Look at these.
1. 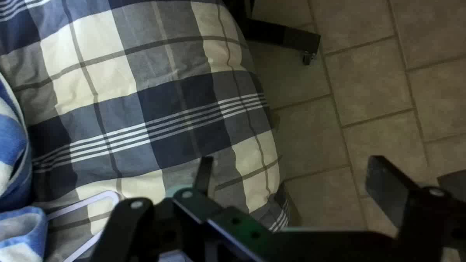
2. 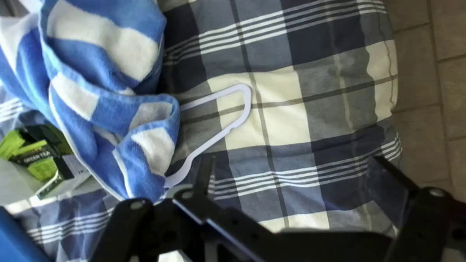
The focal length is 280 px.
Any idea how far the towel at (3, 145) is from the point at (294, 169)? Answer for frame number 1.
I get 39.4 inches.
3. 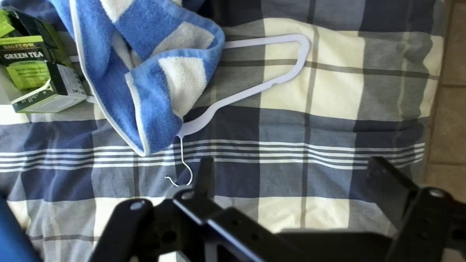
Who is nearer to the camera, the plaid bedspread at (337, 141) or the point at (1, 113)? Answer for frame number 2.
That would be the plaid bedspread at (337, 141).
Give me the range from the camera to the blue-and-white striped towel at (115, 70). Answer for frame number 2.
17.7 inches, roughly.
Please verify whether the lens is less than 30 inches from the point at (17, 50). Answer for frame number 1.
Yes.
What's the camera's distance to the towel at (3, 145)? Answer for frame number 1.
18.7 inches from the camera.
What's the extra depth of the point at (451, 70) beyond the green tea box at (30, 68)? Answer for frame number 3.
The gap is 25.6 inches.
